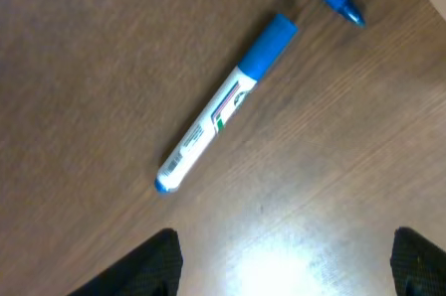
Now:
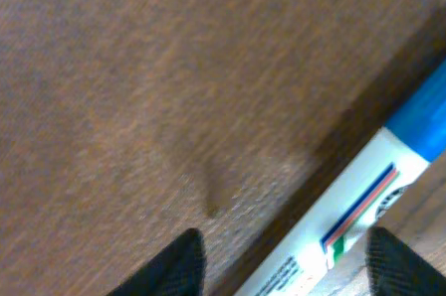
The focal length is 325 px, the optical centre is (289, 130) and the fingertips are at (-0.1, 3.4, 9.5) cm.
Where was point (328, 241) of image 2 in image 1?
[213, 116]
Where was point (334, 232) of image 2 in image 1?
[215, 112]
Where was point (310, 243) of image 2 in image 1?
[206, 117]
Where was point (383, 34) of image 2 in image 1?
[239, 21]
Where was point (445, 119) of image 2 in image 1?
[261, 63]
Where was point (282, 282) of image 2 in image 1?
[195, 136]
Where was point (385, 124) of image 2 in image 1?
[237, 64]
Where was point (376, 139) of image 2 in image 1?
[233, 71]
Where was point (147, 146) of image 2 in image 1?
[124, 76]
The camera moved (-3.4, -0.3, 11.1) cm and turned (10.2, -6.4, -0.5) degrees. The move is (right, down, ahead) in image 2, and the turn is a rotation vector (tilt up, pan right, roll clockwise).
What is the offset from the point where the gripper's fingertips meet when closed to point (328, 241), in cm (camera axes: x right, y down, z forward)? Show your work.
In image 1: (213, 116)
Lens distortion: small
Without the rotation = (213, 116) rotated by (-10.2, 6.4, 0.5) degrees = (250, 173)
Parallax in x = 250 − 328 = -78 px
Pixels from centre = 250 − 289 = -39 px
Depth = (focal length × move right − pixels from centre × move ahead) ÷ parallax = (325 × (-3.4) − (-39) × 11.1) ÷ (-78) = (-1105 − (-432.9)) ÷ (-78) = -672.1 ÷ (-78) = 8.6 cm
Right of the camera = (x − centre x) × depth ÷ focal length = (328 − 289) × 8.6 ÷ 325 = 1.0 cm
Down from the camera = (y − centre y) × depth ÷ focal length = (241 − 130) × 8.6 ÷ 325 = 2.9 cm
From the fingertips = (right, down, depth) − fingertips = (1.0, 2.9, 8.6) − (-0.1, 3.4, 9.5) = (1.1, -0.5, -0.9) cm
Between the fingers? yes
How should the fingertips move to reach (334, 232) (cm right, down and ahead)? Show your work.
In image 1: (215, 112)
Lens distortion: small
Without the rotation = (215, 112) rotated by (-10.2, 6.4, 0.5) degrees = (252, 169)
Parallax in x = 252 − 334 = -82 px
Pixels from centre = 252 − 289 = -37 px
Depth = (focal length × move right − pixels from centre × move ahead) ÷ parallax = (325 × (-3.4) − (-37) × 11.1) ÷ (-82) = (-1105 − (-410.7)) ÷ (-82) = -694.3 ÷ (-82) = 8.5 cm
Right of the camera = (x − centre x) × depth ÷ focal length = (334 − 289) × 8.5 ÷ 325 = 1.2 cm
Down from the camera = (y − centre y) × depth ÷ focal length = (232 − 130) × 8.5 ÷ 325 = 2.7 cm
From the fingertips = (right, down, depth) − fingertips = (1.2, 2.7, 8.5) − (-0.1, 3.4, 9.5) = (1.3, -0.7, -1.0) cm
Between the fingers? maybe
